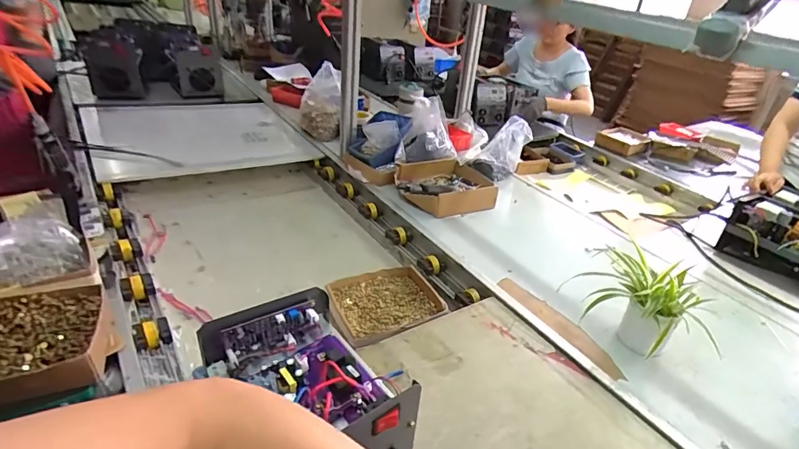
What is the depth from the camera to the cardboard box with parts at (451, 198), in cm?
131.0
